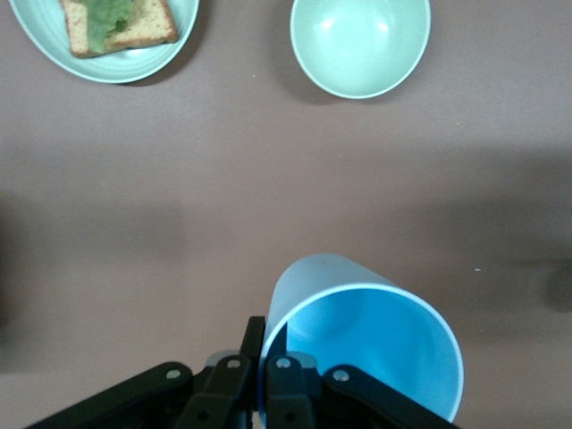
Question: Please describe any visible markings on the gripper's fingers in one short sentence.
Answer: The gripper's fingers have small, round, metallic screw heads on them.

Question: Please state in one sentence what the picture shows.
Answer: The picture shows a black gripper at the rim of a blue cup on a greyish-brown surface, with a pale green bowl and a plate holding bread topped with something green and leafy nearby.

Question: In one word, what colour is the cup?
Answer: Blue

Question: What distance separates the pale green bowl at (360, 46) from the camera?
Answer: About 0.380 meters

Question: What's the camera depth reading for the cup wall at (362, 345)?
Answer: About 0.198 meters

Question: So is the spot at pixel (133, 166) further from the camera than 0.21 meters, would you say? Yes or no?
Answer: Yes

